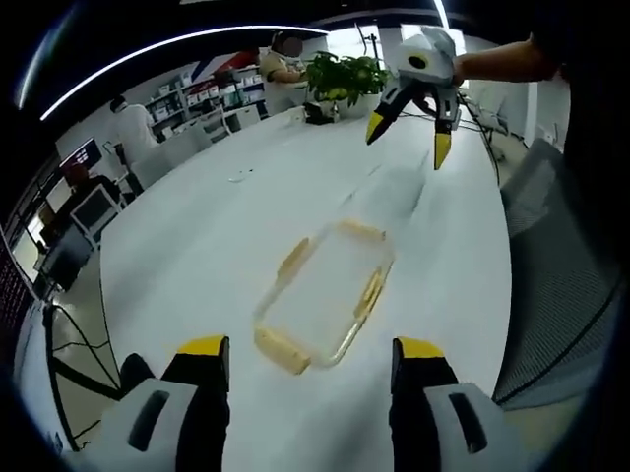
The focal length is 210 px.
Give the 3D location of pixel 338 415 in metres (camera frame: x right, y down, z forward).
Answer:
(0.023, 0.149, 0.134)

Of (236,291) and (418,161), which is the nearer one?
(236,291)

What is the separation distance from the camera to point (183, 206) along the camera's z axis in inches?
18.11

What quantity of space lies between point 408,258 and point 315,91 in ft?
2.751

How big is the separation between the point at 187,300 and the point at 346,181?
1.121 ft

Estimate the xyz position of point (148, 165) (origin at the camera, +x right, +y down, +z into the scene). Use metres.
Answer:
(-0.778, -0.370, 0.712)

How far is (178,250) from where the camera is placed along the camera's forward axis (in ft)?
1.089

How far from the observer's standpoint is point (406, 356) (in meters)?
0.083

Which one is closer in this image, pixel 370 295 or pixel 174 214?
pixel 370 295

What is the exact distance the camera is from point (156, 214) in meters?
0.476

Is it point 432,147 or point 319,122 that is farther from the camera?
point 319,122

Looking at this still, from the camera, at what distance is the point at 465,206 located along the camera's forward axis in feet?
0.934

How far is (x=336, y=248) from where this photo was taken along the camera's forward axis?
0.886ft

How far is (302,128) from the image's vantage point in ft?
2.443

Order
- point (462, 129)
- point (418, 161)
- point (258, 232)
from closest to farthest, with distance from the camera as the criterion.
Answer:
point (258, 232) → point (418, 161) → point (462, 129)

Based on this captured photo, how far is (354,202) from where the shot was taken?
333mm

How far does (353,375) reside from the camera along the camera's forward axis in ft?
0.522

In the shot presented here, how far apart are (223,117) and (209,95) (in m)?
2.993

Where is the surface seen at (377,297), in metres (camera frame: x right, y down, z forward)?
(0.071, 0.058, 0.211)

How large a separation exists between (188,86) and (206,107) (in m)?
0.961

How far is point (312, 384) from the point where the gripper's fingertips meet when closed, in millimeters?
86

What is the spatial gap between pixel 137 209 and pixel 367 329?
0.828 m

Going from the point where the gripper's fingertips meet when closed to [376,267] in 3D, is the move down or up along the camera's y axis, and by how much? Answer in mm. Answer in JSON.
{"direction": "up", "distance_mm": 21}

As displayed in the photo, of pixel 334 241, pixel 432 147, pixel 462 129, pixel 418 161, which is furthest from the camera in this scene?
pixel 462 129

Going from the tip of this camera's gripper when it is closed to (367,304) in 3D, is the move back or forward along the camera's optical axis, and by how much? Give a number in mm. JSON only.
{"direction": "forward", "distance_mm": 67}

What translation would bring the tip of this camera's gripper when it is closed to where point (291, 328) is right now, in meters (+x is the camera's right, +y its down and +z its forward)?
(-0.018, 0.038, 0.078)

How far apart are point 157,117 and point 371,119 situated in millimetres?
5859
